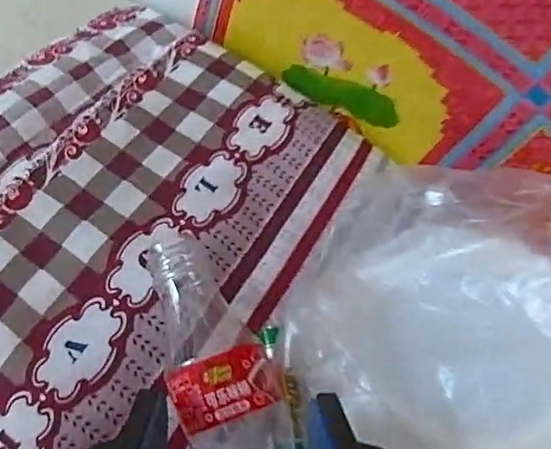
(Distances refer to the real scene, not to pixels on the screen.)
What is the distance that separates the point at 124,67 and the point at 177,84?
29 mm

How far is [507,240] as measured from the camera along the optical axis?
0.162 m

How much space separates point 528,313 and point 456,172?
0.230ft

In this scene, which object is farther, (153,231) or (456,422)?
(153,231)

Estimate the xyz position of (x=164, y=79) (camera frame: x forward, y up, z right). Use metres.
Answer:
(0.230, 0.074, -0.055)

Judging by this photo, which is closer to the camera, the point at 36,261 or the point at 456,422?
the point at 456,422

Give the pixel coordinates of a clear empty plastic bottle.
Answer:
[221, 397]

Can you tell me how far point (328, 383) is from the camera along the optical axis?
0.478 ft

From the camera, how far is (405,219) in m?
0.190

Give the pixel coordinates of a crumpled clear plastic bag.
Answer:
[470,344]

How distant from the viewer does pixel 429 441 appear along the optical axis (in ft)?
0.444

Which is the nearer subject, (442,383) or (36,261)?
(442,383)

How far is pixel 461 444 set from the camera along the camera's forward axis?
133 millimetres

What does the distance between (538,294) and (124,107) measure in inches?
7.63

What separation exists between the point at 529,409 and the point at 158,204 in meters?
0.162

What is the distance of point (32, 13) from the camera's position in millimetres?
231

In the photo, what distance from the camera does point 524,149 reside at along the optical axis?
8.26 inches

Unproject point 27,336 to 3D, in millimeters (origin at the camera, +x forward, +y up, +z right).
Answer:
(152, -39, -89)

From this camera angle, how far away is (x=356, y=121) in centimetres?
25.2
